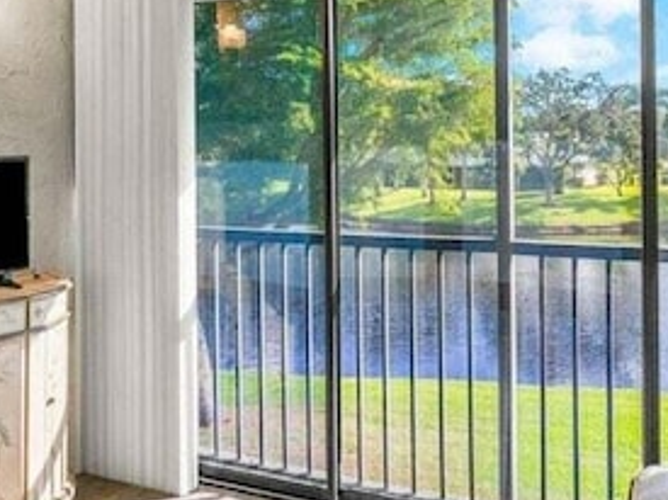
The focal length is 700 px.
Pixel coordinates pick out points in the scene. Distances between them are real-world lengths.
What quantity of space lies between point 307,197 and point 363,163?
28cm

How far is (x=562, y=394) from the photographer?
269cm

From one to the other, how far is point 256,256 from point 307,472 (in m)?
0.93

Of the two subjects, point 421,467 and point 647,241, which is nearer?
point 647,241

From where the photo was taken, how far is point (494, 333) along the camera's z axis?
2.69 meters

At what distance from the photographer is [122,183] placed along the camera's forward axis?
3.12 metres

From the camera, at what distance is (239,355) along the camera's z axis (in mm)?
3316

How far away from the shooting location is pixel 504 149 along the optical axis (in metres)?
2.51

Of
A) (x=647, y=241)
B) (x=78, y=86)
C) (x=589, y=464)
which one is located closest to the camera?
(x=647, y=241)

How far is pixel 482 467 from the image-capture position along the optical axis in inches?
112

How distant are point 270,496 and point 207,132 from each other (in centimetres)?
154

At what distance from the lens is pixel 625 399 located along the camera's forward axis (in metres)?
2.53

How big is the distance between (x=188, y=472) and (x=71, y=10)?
6.81 ft

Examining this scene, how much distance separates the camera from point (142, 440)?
3.24 metres

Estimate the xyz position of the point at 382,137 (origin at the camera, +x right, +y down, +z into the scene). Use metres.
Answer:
(0.20, -0.45, 2.73)

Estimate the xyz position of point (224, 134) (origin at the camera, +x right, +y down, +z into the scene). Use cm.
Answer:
(-46, -51, 306)

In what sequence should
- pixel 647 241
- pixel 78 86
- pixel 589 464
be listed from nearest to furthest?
pixel 647 241 < pixel 589 464 < pixel 78 86

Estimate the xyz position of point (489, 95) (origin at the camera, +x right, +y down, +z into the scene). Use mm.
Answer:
(581, -574, 2495)

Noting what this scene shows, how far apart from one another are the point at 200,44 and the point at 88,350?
1.44 meters

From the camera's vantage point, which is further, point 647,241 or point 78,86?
point 78,86

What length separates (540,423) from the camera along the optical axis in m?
2.73

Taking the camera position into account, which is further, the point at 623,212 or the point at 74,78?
the point at 74,78

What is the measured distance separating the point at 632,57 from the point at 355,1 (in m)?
1.10
